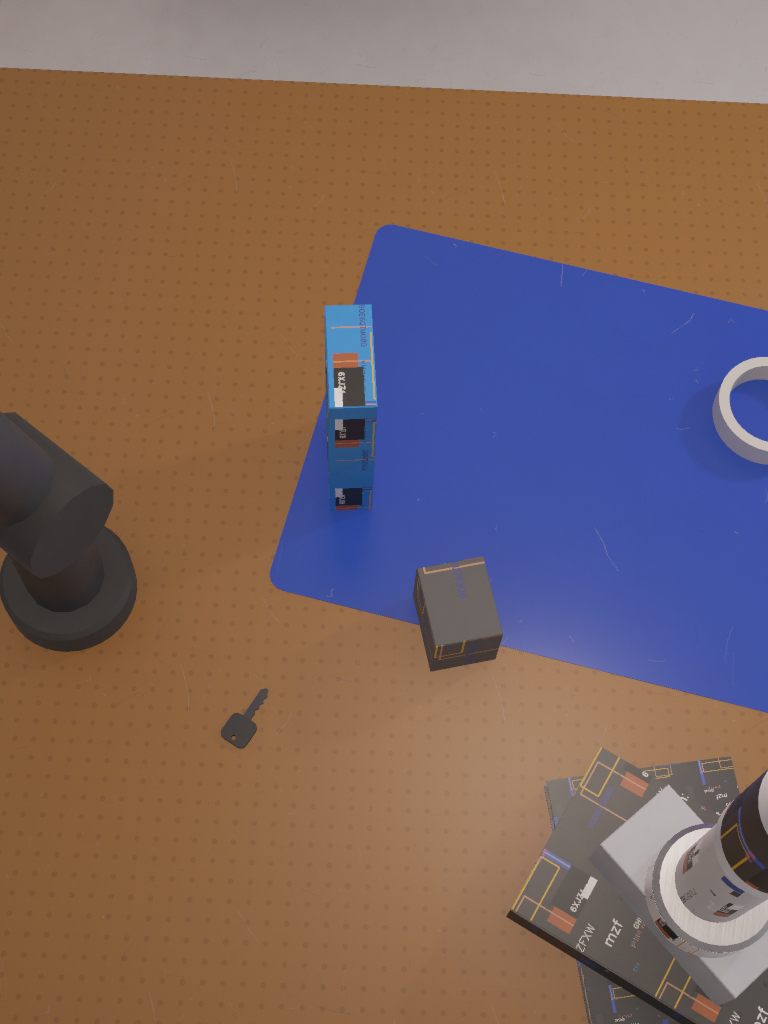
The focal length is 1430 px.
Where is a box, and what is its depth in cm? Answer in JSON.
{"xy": [350, 405], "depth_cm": 104.5}
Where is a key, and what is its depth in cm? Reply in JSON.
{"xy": [243, 723], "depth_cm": 112.9}
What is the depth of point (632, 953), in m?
1.022
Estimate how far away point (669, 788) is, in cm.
101.7
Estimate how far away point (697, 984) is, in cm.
101.3
